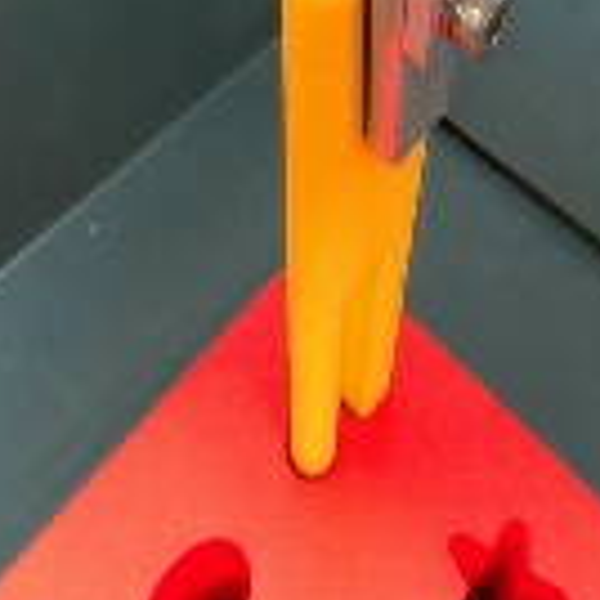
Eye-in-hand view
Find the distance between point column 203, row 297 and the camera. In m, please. About 0.327 m.
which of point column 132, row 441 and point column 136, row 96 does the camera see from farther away Point column 136, row 96 is deeper.
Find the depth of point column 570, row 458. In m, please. Looks like 0.293 m.
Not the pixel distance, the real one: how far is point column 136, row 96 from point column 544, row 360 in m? They're about 0.221 m apart.
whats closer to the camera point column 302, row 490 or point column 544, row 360 Going with point column 302, row 490.
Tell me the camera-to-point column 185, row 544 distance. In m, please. It's 0.224 m away.
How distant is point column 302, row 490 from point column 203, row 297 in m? About 0.115 m.
